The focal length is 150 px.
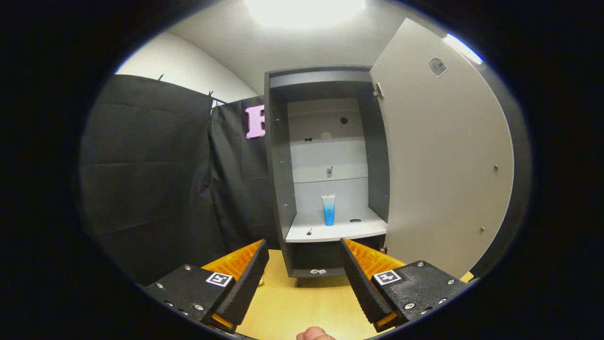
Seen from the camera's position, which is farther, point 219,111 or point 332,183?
point 219,111

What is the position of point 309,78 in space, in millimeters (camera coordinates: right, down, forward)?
(12, -366, 411)

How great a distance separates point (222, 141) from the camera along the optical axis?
1.045 m

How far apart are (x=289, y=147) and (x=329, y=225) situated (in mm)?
402

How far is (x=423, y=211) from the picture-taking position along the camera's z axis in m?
0.247

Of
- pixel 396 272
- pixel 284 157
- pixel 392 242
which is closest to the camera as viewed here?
pixel 396 272

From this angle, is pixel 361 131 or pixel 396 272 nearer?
pixel 396 272

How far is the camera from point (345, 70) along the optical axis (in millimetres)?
392

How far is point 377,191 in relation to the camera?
0.545m

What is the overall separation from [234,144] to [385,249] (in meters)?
1.165

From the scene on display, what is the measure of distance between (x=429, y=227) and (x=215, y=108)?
5.251ft

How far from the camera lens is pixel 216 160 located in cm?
101.2

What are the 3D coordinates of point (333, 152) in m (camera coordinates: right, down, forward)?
(0.122, -0.122, 0.675)

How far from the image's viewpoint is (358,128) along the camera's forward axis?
25.90 inches

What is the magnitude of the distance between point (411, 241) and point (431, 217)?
10.5 cm

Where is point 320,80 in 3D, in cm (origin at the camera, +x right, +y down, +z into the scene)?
(4.8, -36.0, 41.1)

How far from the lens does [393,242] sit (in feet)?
1.205

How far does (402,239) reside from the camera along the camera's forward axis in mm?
323

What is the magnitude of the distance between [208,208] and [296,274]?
804 mm

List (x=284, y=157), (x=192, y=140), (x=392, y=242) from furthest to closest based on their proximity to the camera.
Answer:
(x=192, y=140) > (x=284, y=157) > (x=392, y=242)

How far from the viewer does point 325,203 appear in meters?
0.537

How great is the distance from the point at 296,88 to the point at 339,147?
1.141 feet

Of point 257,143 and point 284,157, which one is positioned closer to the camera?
point 284,157
